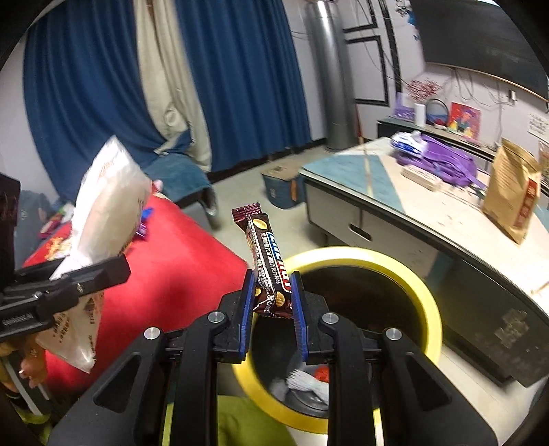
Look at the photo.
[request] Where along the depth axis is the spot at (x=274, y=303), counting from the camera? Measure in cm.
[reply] Approx. 10.4 centimeters
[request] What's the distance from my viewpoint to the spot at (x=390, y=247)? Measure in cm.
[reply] Approx. 59.3 centimeters
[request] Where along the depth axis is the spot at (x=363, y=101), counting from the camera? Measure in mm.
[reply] Approx. 1897 millimeters
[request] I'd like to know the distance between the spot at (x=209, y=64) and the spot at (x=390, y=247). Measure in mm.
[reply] Approx. 1933 millimeters
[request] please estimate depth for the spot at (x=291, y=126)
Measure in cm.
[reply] Approx. 206.4 centimeters
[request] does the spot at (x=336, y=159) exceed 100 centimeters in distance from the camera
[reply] No
